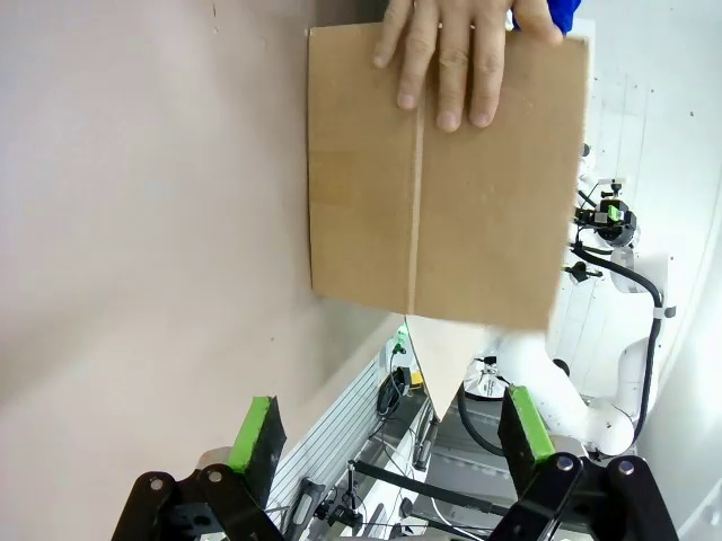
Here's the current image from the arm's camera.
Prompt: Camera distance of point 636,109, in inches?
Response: Around 83.4 inches.

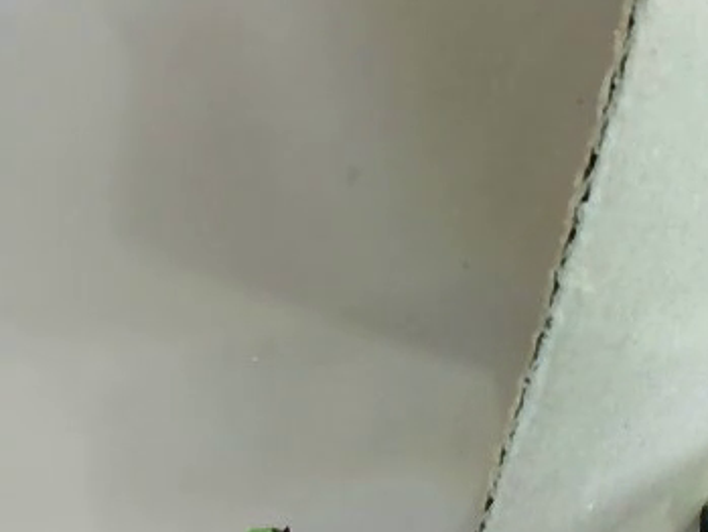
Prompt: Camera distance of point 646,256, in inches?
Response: Around 3.4 inches.

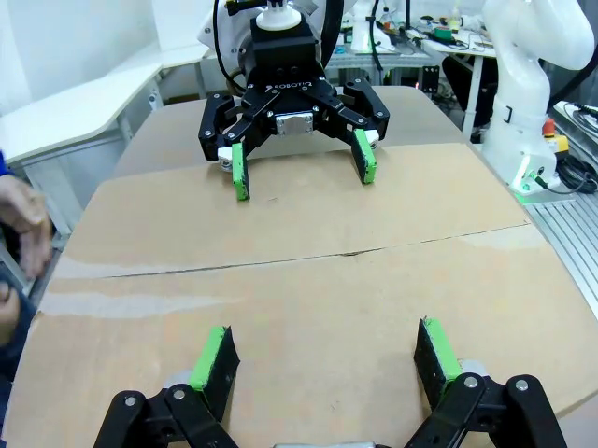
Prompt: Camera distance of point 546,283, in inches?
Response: Around 6.0 inches.

